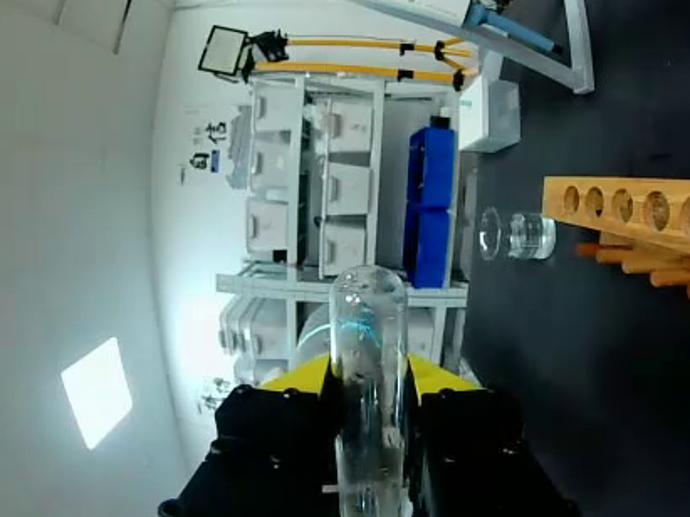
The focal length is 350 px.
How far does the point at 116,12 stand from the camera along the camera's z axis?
1.511 m

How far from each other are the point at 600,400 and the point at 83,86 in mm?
2432

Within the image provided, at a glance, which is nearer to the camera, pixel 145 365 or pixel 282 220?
pixel 282 220

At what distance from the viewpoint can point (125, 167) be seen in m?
2.079

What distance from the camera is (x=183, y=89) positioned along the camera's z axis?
2262 millimetres

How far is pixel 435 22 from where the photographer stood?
0.273 m

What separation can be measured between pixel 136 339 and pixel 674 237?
2.943 meters

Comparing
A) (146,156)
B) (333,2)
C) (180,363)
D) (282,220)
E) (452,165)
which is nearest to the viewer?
(452,165)

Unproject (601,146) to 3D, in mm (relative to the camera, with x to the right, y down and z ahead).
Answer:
(256, -107, 273)

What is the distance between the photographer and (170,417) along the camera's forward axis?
9.183 feet

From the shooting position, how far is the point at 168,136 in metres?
2.342

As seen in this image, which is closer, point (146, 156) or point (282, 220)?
point (282, 220)

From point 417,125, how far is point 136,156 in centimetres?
202.9

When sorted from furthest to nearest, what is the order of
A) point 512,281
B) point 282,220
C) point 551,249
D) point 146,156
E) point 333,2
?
point 146,156
point 333,2
point 282,220
point 512,281
point 551,249

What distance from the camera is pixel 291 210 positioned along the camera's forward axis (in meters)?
1.839

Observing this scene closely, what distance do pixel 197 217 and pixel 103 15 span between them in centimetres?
161.1

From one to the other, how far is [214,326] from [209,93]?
1762 millimetres

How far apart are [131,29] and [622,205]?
9.000 ft

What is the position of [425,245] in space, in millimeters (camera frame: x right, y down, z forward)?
(414, -63, 1792)

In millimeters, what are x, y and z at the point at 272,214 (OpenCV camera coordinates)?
(-388, -234, 1861)

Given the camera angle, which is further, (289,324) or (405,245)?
(405,245)

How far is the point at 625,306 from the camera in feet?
0.795

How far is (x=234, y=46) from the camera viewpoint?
149.5cm
